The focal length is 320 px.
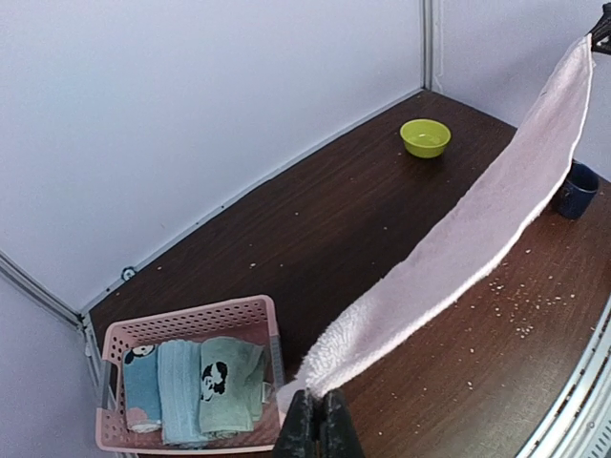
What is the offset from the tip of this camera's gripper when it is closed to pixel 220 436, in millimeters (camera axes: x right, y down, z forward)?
(-125, 209, 265)

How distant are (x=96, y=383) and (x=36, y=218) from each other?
1.111 ft

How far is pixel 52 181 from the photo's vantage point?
439 millimetres

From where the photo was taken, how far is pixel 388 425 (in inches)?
14.78

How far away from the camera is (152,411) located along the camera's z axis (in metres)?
0.377

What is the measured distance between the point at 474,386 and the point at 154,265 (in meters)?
0.633

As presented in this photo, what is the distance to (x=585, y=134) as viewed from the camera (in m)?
0.569

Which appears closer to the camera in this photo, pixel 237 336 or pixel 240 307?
pixel 240 307

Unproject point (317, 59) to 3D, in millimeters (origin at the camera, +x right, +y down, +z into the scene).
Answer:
(9, -409, 659)

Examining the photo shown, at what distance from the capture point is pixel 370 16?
26.22 inches

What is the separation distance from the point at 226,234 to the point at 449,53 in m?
0.823

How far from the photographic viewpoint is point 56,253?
1.660 feet

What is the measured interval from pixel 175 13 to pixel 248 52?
170 millimetres

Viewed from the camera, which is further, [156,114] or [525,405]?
[156,114]

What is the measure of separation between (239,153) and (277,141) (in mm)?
99

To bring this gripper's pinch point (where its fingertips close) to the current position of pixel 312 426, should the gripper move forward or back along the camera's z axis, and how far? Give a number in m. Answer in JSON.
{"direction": "back", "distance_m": 0.017}

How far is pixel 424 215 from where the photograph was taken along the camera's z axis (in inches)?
22.98

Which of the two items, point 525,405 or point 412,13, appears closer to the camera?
point 525,405

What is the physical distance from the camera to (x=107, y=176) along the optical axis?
511 millimetres

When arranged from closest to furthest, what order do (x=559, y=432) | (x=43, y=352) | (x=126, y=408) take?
1. (x=559, y=432)
2. (x=126, y=408)
3. (x=43, y=352)

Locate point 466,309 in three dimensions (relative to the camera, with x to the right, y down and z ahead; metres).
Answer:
(0.238, 0.111, 0.454)

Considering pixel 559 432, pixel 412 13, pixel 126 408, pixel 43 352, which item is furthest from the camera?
pixel 412 13

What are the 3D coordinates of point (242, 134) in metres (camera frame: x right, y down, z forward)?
(-0.151, -0.224, 0.655)

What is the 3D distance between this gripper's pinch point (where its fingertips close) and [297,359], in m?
0.386

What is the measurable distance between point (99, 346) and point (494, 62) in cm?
117.2

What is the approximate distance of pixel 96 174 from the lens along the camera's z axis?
1.621 feet

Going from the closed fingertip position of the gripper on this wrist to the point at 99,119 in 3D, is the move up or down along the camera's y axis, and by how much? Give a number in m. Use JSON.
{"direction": "up", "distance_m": 0.259}
